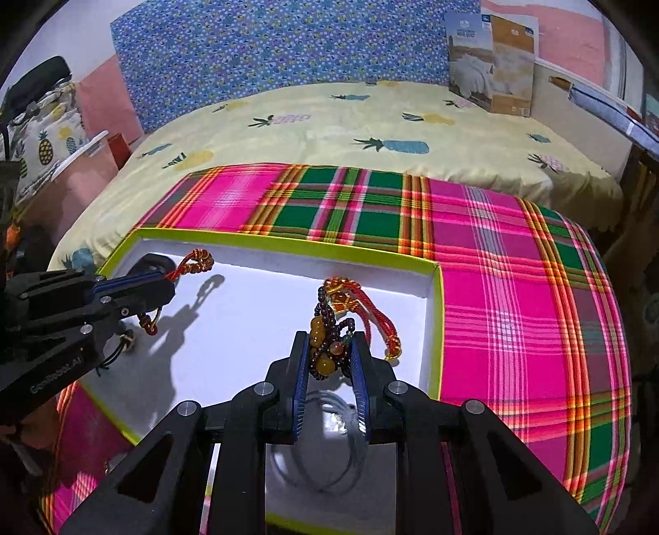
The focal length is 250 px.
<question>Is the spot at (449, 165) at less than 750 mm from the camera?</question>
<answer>yes</answer>
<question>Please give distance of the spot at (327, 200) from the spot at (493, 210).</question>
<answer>176 mm</answer>
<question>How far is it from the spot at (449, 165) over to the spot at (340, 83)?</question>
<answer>960 mm</answer>
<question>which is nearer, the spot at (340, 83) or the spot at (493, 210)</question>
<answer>the spot at (493, 210)</answer>
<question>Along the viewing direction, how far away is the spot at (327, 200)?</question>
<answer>244 mm</answer>
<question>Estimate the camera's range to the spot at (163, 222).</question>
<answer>257 mm</answer>
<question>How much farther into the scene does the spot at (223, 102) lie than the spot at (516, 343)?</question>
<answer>848 mm</answer>
